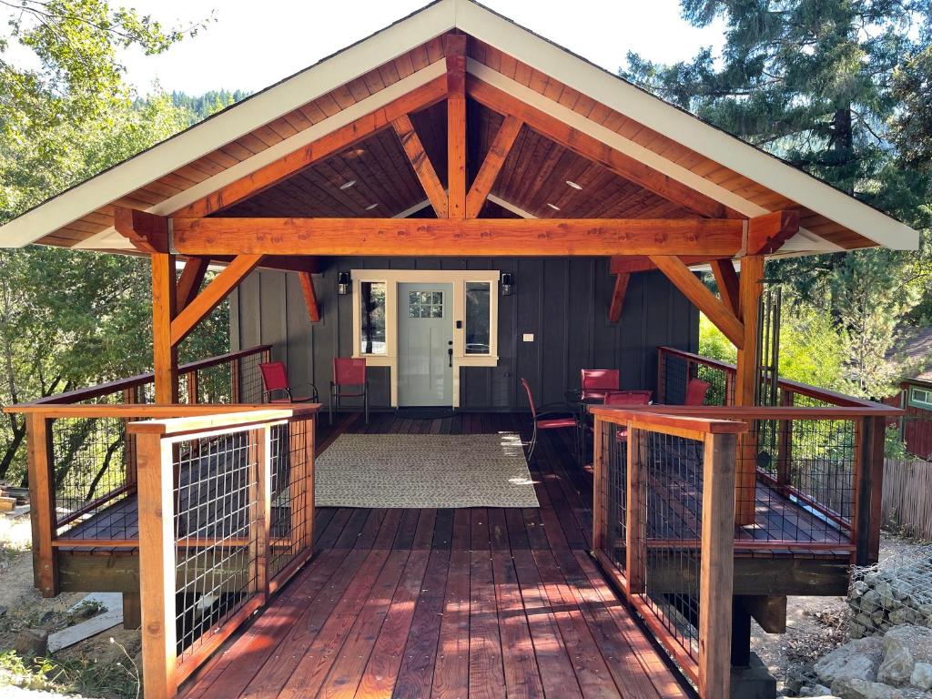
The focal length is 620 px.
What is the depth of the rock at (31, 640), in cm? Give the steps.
Edges: (15, 643), (47, 642)
Physical span ~ 28.9 cm
Span in the image = sqrt((47 - 15)**2 + (643 - 642)**2) = 32 px
Distance = focal length * physical span / span in the image = 620 * 28.9 / 32 = 559.9 cm
